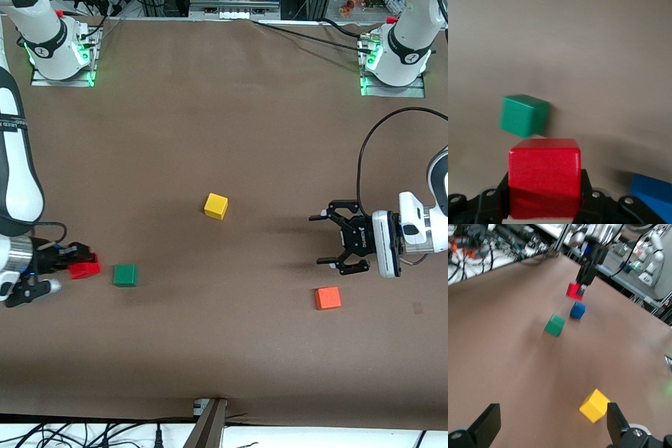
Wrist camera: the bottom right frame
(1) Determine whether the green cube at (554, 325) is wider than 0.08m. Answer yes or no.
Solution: no
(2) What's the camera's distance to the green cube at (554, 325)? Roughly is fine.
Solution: 0.59m
